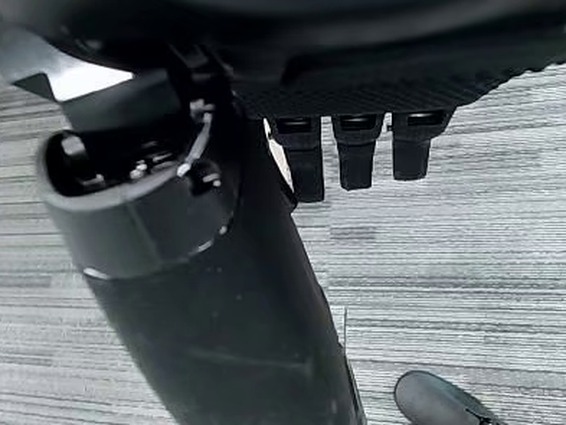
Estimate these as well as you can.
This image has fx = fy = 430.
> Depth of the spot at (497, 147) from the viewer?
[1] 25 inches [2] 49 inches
1
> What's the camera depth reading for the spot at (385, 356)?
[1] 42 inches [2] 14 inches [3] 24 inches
3
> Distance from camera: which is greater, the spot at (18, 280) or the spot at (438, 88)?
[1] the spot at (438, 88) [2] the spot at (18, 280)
2
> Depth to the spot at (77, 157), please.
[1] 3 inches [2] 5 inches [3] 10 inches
1
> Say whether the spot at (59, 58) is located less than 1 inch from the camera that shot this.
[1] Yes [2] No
2
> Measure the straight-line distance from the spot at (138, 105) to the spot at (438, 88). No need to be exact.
2 inches
